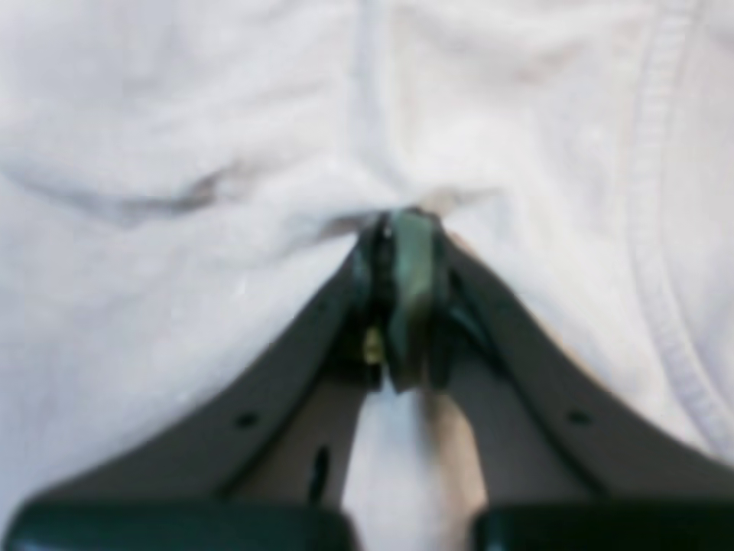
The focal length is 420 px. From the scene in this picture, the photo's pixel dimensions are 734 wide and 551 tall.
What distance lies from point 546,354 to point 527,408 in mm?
13

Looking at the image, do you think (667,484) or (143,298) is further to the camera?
(143,298)

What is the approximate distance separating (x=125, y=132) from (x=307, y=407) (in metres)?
0.101

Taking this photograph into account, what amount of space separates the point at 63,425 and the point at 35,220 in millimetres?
58

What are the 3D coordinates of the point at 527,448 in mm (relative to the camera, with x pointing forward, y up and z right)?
(60, -26, 24)

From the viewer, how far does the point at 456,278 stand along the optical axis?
0.294ft

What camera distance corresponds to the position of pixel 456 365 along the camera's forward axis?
3.53 inches

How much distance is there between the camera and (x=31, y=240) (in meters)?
0.128

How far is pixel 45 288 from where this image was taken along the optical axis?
12.8 cm

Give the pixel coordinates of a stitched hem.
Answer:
(653, 230)

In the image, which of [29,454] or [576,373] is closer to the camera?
[576,373]

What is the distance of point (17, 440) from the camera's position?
131mm

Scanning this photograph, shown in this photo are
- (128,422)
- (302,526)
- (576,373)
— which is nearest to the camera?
(302,526)

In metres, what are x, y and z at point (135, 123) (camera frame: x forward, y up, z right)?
(0.123, 0.042, -0.063)

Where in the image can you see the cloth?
(157, 114)

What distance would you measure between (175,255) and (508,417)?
97 millimetres

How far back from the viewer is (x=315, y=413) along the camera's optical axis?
6.9 centimetres

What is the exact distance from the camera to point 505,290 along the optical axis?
8.6 centimetres

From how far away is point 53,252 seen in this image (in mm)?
128
